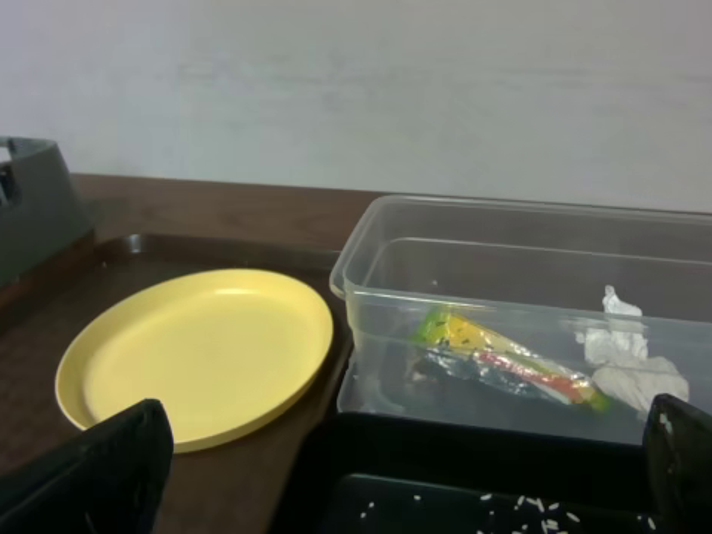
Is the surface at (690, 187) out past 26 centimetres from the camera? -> Yes
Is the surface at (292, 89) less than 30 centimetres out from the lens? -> No
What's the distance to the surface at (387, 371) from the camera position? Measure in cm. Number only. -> 30.1
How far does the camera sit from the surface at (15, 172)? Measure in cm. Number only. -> 48.5
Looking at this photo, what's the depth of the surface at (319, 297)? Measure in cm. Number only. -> 38.9
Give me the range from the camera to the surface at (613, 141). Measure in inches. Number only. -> 20.5
